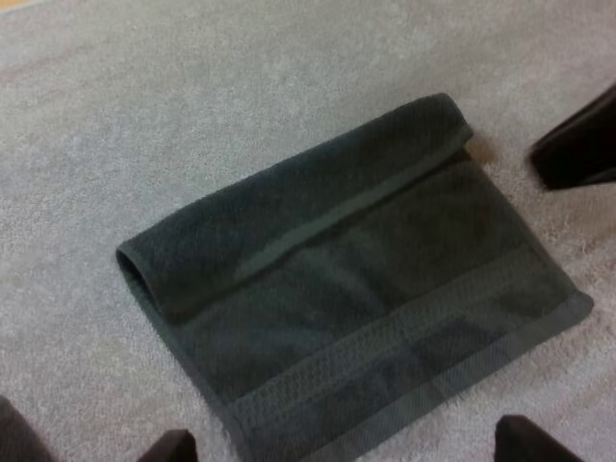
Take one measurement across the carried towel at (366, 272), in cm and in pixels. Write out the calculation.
Physical size ≈ 25.7 cm
Opposite edges: (192, 379), (499, 192)
Size in the image = √((499 − 192)² + (379 − 192)²) = 359 px
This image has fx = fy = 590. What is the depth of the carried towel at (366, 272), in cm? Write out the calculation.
Depth = focal length × physical size ÷ size in the image = 590 × 25.7 ÷ 359 = 42.2 cm
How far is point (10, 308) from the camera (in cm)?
35.7
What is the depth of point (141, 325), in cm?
36.6
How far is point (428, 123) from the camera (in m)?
0.449
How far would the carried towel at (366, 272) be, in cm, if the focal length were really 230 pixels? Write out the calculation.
Depth = focal length × physical size ÷ size in the image = 230 × 25.7 ÷ 359 = 16.5 cm
